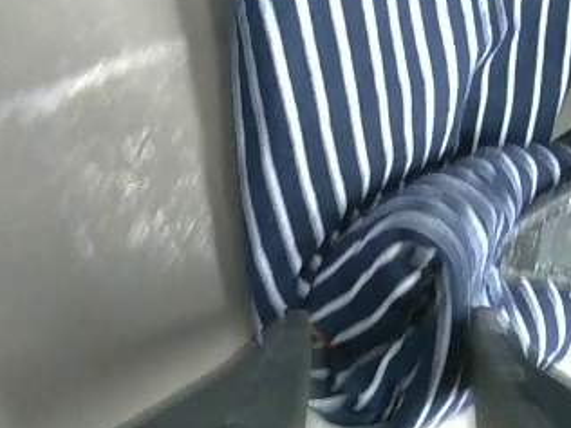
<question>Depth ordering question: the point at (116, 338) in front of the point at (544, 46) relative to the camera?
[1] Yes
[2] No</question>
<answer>1</answer>
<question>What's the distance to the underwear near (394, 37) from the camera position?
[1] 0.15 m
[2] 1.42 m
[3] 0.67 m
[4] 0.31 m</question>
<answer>1</answer>
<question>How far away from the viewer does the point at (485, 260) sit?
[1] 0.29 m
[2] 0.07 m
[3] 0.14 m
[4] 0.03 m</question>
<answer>3</answer>
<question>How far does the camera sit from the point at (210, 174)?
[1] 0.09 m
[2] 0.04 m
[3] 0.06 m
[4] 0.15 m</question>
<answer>4</answer>
